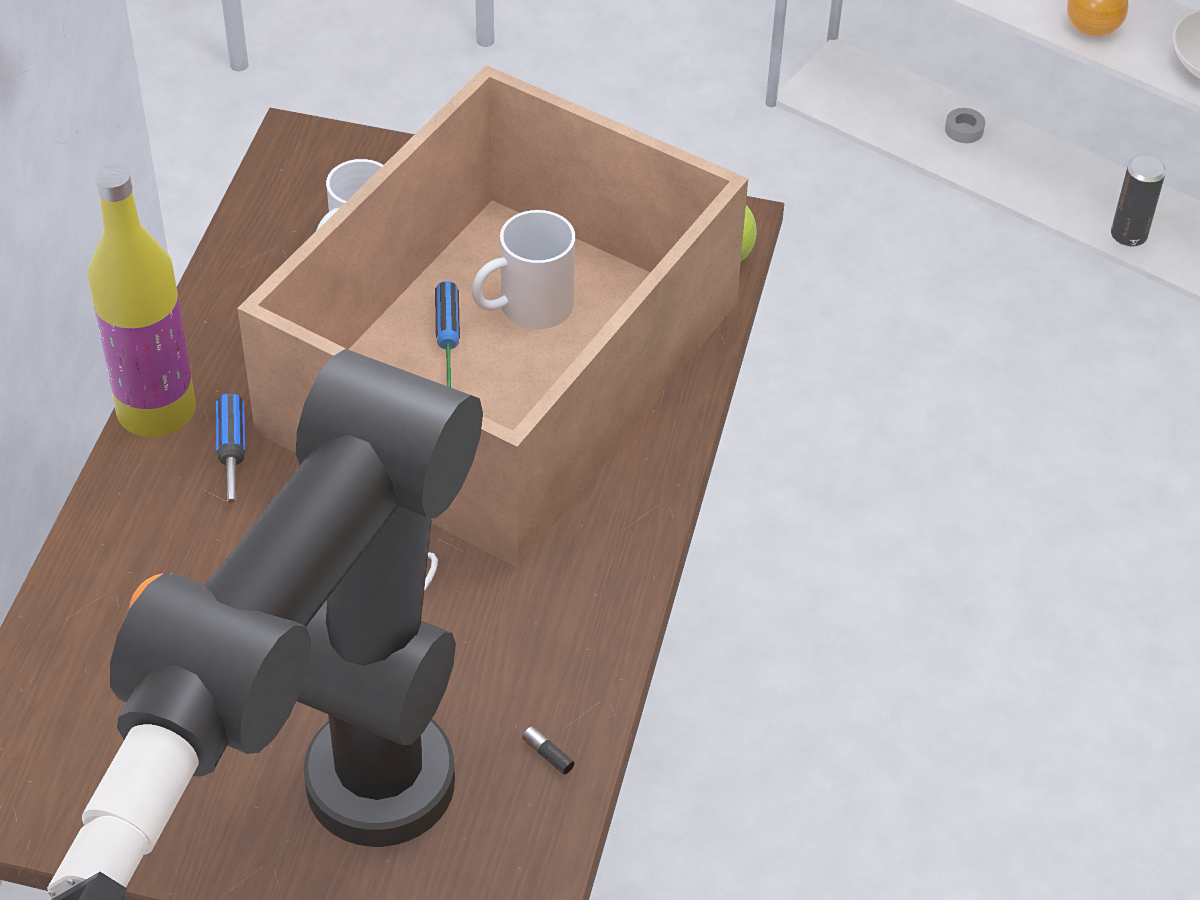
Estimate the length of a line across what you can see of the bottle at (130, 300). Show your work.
Physical size ≈ 7.5 cm
Endpoints: (94, 307), (177, 292)
Apparent size = √((177 − 94)² + (307 − 292)²) = 84 px
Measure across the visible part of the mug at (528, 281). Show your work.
Physical size ≈ 11.5 cm
Endpoints: (511, 320), (559, 215)
Apparent size = √((559 − 511)² + (320 − 215)²) = 115 px
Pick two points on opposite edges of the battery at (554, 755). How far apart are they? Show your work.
Physical size ≈ 5.2 cm
Endpoints: (525, 731), (570, 769)
Apparent size = √((570 − 525)² + (769 − 731)²) = 59 px
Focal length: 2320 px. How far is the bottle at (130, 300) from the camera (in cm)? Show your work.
Depth = focal length × physical size ÷ apparent size = 2320 × 7.5 ÷ 84 = 207.1 cm
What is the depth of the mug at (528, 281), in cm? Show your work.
Depth = focal length × physical size ÷ apparent size = 2320 × 11.5 ÷ 115 = 232.0 cm
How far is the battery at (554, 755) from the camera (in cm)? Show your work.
Depth = focal length × physical size ÷ apparent size = 2320 × 5.2 ÷ 59 = 204.5 cm
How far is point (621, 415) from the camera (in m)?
2.17
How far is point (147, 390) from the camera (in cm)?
215.1
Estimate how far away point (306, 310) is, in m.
2.17
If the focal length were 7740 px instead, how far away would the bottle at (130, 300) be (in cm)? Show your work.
Depth = focal length × physical size ÷ apparent size = 7740 × 7.5 ÷ 84 = 691.1 cm
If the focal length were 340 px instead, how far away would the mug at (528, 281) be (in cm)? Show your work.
Depth = focal length × physical size ÷ apparent size = 340 × 11.5 ÷ 115 = 34.0 cm
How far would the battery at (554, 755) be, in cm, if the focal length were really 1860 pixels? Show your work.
Depth = focal length × physical size ÷ apparent size = 1860 × 5.2 ÷ 59 = 163.9 cm
